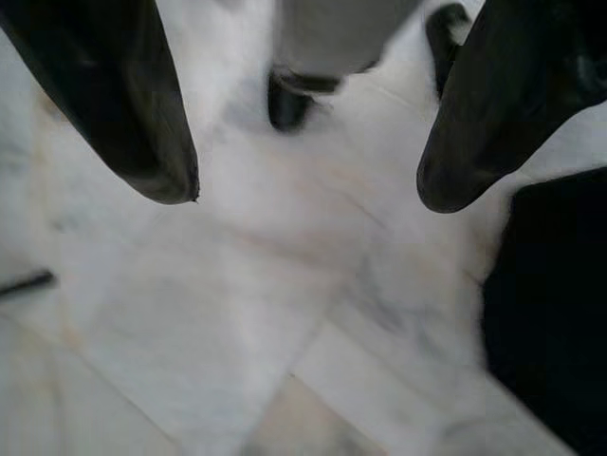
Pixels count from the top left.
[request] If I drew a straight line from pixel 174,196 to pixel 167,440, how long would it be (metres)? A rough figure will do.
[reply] 0.67
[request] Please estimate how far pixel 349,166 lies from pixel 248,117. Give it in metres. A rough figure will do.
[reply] 0.18
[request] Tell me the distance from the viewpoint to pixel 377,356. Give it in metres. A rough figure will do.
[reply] 0.64
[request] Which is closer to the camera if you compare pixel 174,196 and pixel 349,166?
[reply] pixel 174,196
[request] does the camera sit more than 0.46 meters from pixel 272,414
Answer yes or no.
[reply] Yes
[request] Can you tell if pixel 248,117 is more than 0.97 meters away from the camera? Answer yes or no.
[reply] No
